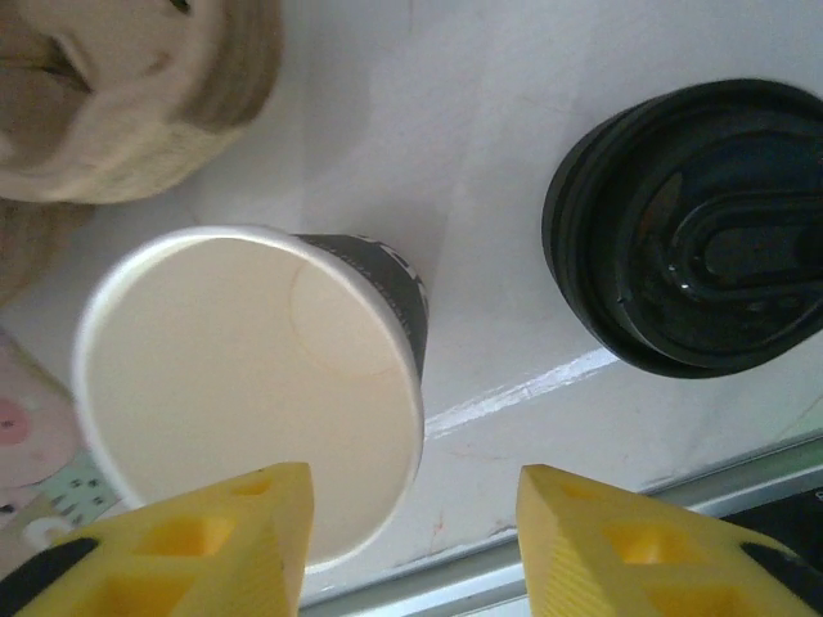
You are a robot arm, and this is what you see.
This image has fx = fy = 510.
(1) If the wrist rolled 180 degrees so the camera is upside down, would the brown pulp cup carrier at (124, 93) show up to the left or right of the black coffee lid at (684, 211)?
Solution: Right.
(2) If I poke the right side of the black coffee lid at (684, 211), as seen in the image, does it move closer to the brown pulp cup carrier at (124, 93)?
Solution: Yes.
